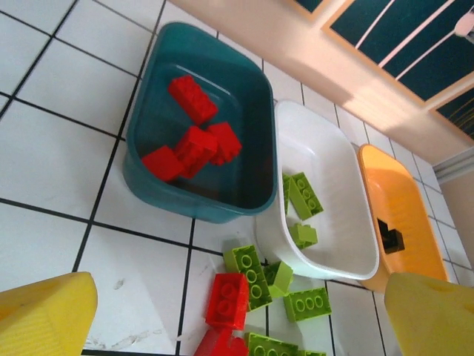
- which is narrower irl: the dark teal plastic tray at column 238, row 188 or the red lego at column 187, row 92?
= red lego
- Given that the orange tray at column 395, row 202 won't move, must the dark teal plastic tray at column 238, row 188 go left or right to reach it?
= right
- Is the orange tray at column 395, row 202 positioned nearer to the camera than the red lego at column 187, row 92, or farther away from it? Answer with closer or farther.
= farther
- which way does the orange tray at column 395, row 202 need to move to get to the red lego at column 187, row 92? left or right?
= left
